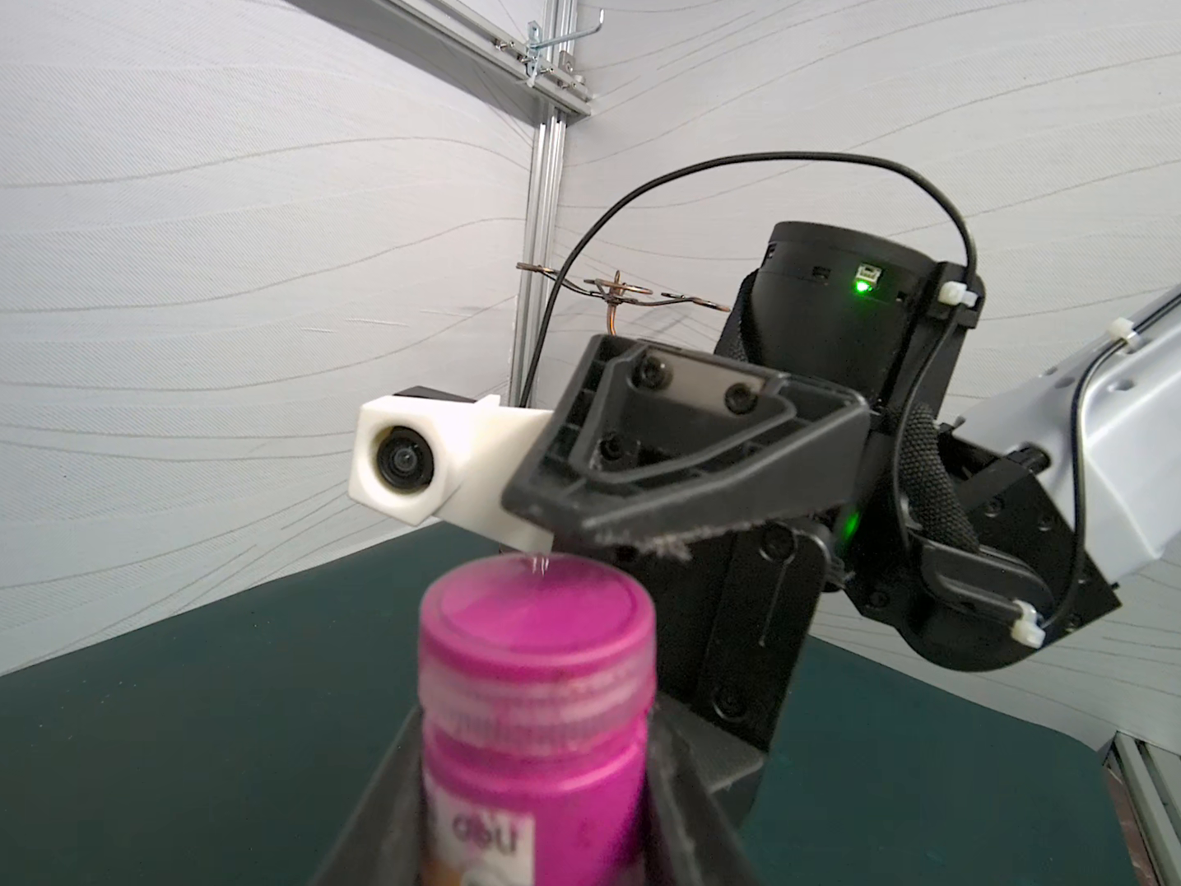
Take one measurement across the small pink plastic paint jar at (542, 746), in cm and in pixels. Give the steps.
Physical size ≈ 3.1 cm
Endpoints: (423, 746), (645, 746)
Size in pixels = 645 − 423 = 222 px
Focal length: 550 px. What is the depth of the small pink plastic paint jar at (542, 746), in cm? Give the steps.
Distance = focal length × physical size ÷ size in pixels = 550 × 3.1 ÷ 222 = 7.7 cm
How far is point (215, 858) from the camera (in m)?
0.32
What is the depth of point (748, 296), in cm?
20.0
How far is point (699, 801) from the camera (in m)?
0.08
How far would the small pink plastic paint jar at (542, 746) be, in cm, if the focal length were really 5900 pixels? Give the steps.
Distance = focal length × physical size ÷ size in pixels = 5900 × 3.1 ÷ 222 = 82.4 cm
